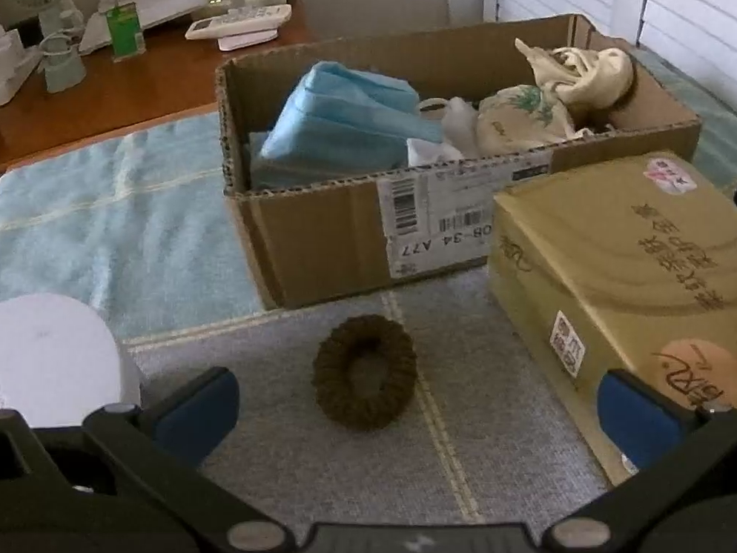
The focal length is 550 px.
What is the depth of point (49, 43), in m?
0.554
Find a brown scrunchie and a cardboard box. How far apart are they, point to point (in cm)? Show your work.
Brown scrunchie: at (373, 331), depth ~ 22.0 cm
Cardboard box: at (629, 264), depth ~ 18.1 cm
Difference in the image plane ~ 9.5 cm
Depth difference = 22.0 - 18.1 = 3.9 cm
Distance = sqrt(difference in the image plane**2 + depth difference**2) = sqrt(9.5**2 + 3.9**2) = 10.3 cm
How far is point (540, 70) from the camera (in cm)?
29.3
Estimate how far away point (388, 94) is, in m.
0.256
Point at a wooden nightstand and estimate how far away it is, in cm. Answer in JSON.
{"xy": [167, 84], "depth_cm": 56.1}
